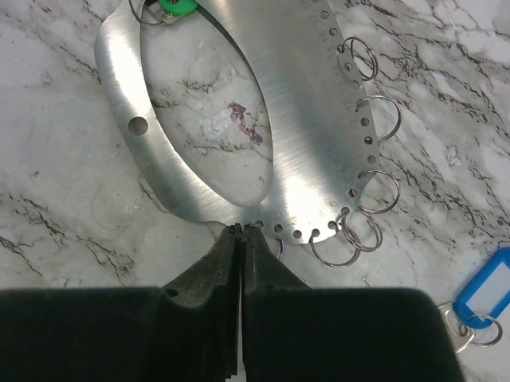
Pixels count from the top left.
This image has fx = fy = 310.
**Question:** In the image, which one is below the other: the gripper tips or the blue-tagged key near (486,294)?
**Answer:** The blue-tagged key near (486,294)

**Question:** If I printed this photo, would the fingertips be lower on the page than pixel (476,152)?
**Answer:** Yes

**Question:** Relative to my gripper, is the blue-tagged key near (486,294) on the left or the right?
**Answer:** Right

